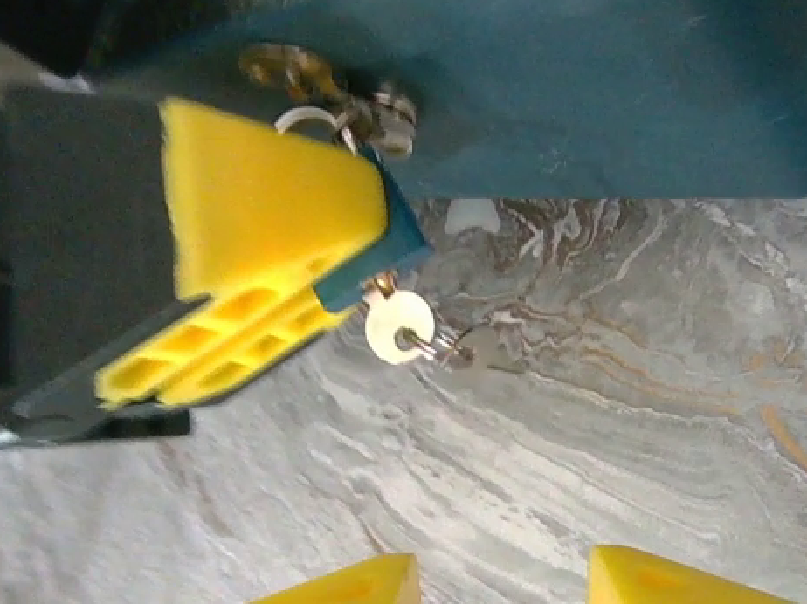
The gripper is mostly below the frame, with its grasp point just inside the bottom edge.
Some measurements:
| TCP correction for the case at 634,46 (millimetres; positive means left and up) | [-18, 67] |
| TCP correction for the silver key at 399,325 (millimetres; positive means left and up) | [20, 14] |
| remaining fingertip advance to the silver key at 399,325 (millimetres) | 54 |
